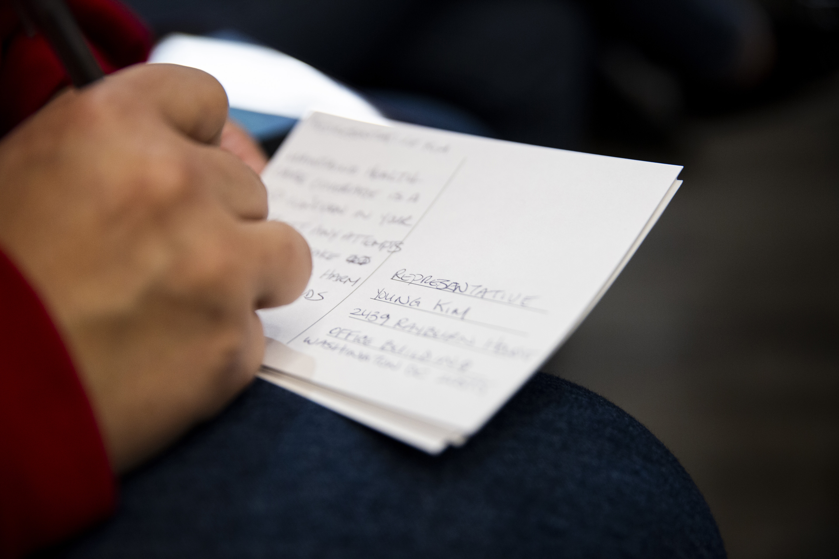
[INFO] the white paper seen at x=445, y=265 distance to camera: 23 cm
